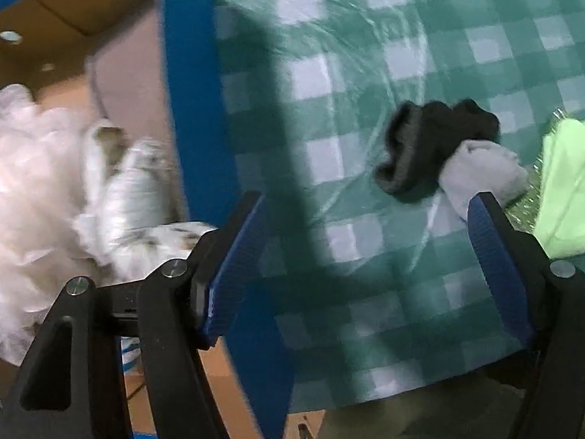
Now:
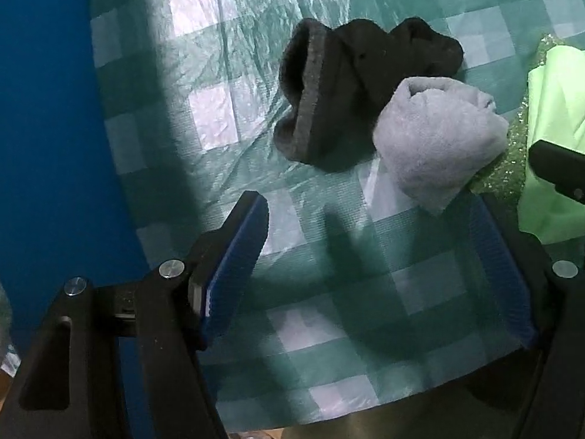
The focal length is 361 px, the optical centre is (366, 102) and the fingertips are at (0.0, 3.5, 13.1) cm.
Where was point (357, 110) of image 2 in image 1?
[434, 162]
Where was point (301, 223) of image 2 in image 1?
[383, 237]
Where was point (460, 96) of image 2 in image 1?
[497, 153]
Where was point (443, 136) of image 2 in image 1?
[486, 180]
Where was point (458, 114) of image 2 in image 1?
[496, 165]
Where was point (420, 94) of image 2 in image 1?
[473, 152]
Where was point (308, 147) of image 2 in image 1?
[402, 185]
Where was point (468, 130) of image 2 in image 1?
[502, 176]
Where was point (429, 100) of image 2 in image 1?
[478, 156]
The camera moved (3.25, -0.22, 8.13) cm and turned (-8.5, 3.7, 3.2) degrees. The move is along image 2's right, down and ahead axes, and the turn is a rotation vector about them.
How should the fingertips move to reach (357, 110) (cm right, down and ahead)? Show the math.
Same point in image 1: (434, 162)
Lens distortion: small
Corrected for the turn = (434, 162) rotated by (8.5, -3.7, -3.2) degrees = (411, 104)
Shift in x = 411 - 357 = 54 px
Pixels from centre = 411 - 366 = 45 px
Depth = (focal length * move right - pixels from centre * move ahead) / shift = (361 * 3.25 - 45 * 8.13) / 54 = (1173.25 - 365.85) / 54 = 807.4 / 54 = 15.0 cm
Right of the camera = (x - centre x) * depth / focal length = (357 - 366) * 15.0 / 361 = -0.4 cm
Down from the camera = (y - centre y) * depth / focal length = (110 - 102) * 15.0 / 361 = 0.3 cm
From the fingertips = (right, down, depth) - fingertips = (-0.4, 0.3, 15.0) - (0.0, 3.5, 13.1) = (-0.4, -3.2, 1.9) cm
If I closed now, would that point be between the fingertips? no
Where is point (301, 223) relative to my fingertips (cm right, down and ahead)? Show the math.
Same point in image 1: (383, 237)
Lens distortion: too large to triangulate
Estimated depth ≈ 16.9 cm
Right of the camera ≈ -3.2 cm
Down from the camera ≈ 6.0 cm
From the fingertips = (right, down, depth) - fingertips = (-3.2, 6.0, 16.9) - (0.0, 3.5, 13.1) = (-3.2, 2.5, 3.8) cm
If I closed now, would that point be between the fingertips? no
